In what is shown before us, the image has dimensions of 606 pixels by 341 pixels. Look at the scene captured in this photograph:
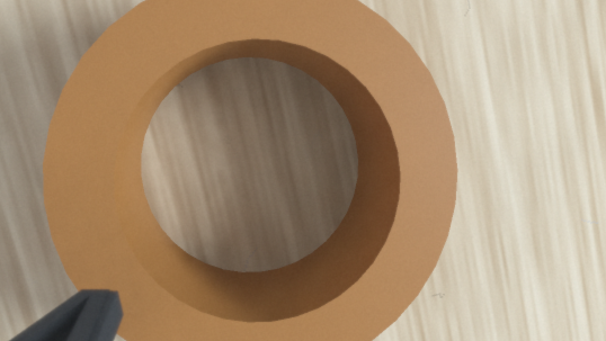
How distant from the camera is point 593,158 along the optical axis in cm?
21.2

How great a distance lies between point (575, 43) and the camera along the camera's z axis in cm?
20.6

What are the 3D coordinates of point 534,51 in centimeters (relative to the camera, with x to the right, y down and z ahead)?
(8.7, -4.5, 20.4)

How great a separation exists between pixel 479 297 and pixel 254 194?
0.318 ft

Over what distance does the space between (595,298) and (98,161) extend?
196 millimetres

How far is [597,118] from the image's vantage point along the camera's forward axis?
0.690ft

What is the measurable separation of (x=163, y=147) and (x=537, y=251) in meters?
0.147

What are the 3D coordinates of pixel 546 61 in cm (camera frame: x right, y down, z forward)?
(9.2, -4.1, 20.5)

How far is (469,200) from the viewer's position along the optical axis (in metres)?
0.206

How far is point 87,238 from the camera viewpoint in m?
0.140

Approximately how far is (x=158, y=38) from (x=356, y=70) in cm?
5.1

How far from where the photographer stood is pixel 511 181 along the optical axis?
0.208m

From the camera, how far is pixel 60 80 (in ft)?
0.593

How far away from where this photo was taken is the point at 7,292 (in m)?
0.185

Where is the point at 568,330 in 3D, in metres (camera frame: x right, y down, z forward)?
(0.108, 0.065, 0.218)

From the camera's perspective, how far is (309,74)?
19.2 centimetres
